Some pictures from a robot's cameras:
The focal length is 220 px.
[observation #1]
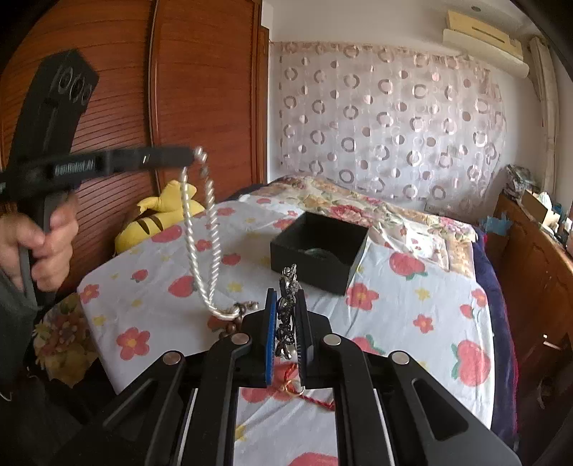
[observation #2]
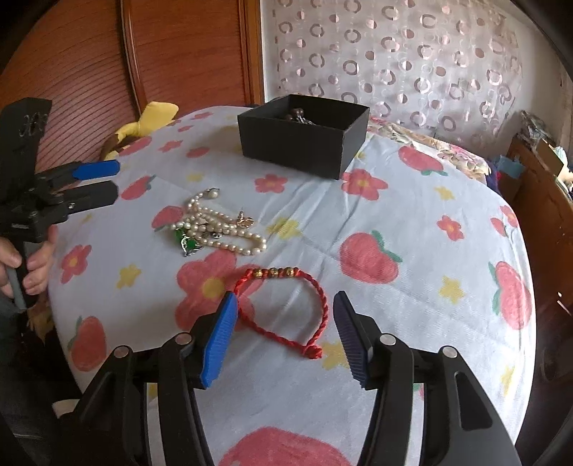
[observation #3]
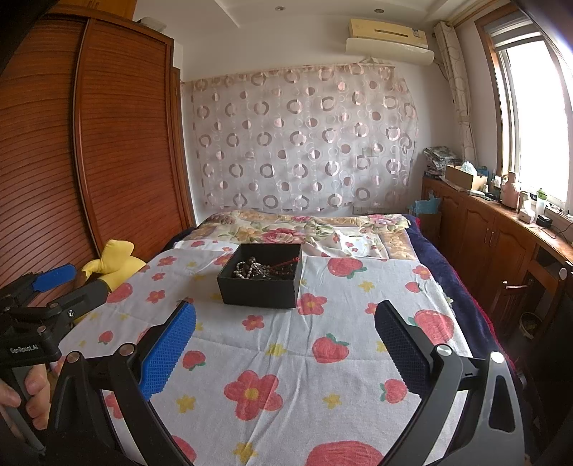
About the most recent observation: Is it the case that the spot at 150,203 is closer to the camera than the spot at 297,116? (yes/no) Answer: yes
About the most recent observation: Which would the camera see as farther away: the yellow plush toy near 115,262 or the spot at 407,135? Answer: As for the yellow plush toy near 115,262 and the spot at 407,135, the farther away is the spot at 407,135.
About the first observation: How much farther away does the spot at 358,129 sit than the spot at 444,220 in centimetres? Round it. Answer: From the camera, the spot at 358,129 is more distant than the spot at 444,220 by 68 cm.
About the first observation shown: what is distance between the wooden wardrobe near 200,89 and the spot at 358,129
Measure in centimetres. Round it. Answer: distance from the wooden wardrobe near 200,89 to the spot at 358,129 is roughly 148 cm
